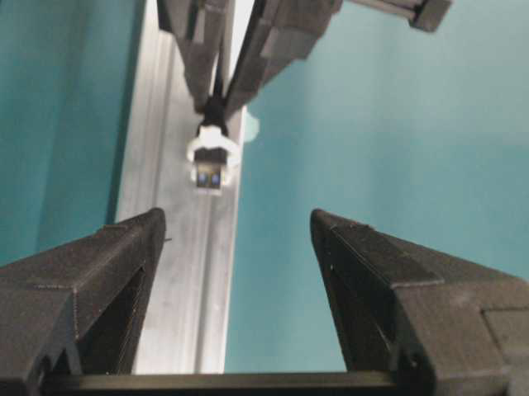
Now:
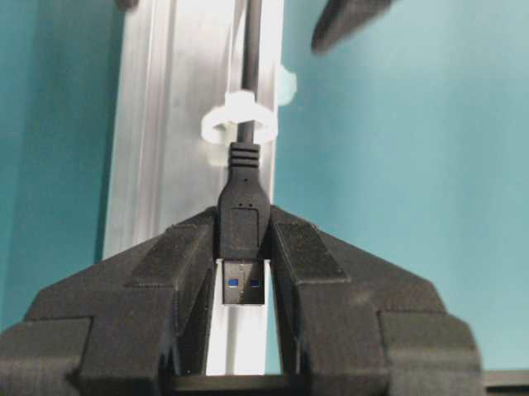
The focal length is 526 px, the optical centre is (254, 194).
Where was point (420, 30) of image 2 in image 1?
[353, 92]
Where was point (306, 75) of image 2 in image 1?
[267, 121]
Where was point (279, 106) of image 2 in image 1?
[245, 142]
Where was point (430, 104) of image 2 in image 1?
[358, 146]
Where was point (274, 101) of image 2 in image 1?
[240, 137]
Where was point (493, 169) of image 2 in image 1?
[404, 196]
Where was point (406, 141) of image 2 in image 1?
[340, 173]
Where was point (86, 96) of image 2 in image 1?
[101, 129]
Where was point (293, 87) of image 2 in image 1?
[256, 129]
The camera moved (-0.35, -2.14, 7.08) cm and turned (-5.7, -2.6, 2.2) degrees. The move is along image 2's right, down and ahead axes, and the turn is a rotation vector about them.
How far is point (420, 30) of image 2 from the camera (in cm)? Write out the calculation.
Same point in image 1: (353, 92)
Lens distortion: small
With the camera's turn undone = (353, 92) rotated by (5.7, 2.6, -2.2) degrees = (376, 31)
Parallax in x = 376 - 420 = -44 px
Pixels from centre = 376 - 254 = 122 px
Depth = (focal length * move right - pixels from centre * move ahead) / parallax = (526 * (-0.35) - 122 * 7.08) / (-44) = (-184.1 - 863.76) / (-44) = -1047.86 / (-44) = 23.8 cm
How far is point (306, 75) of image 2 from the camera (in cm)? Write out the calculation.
Same point in image 1: (267, 121)
Lens distortion: small
With the camera's turn undone = (267, 121) rotated by (5.7, 2.6, -2.2) degrees = (288, 66)
Parallax in x = 288 - 306 = -18 px
Pixels from centre = 288 - 254 = 34 px
Depth = (focal length * move right - pixels from centre * move ahead) / parallax = (526 * (-0.35) - 34 * 7.08) / (-18) = (-184.1 - 240.72) / (-18) = -424.82 / (-18) = 23.6 cm
